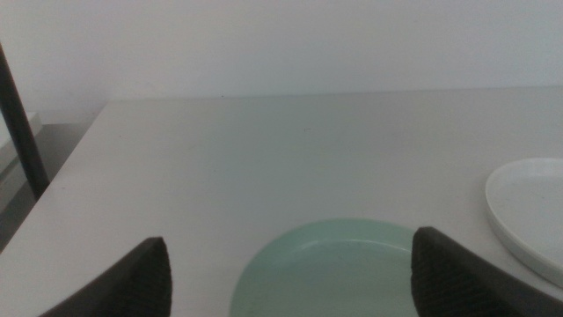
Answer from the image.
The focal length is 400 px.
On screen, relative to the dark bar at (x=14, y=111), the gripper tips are lower.
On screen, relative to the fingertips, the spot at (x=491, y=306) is lower.
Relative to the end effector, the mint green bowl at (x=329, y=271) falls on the right.
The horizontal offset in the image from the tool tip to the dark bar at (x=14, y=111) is 275 millimeters left.
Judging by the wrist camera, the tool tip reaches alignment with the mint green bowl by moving down.
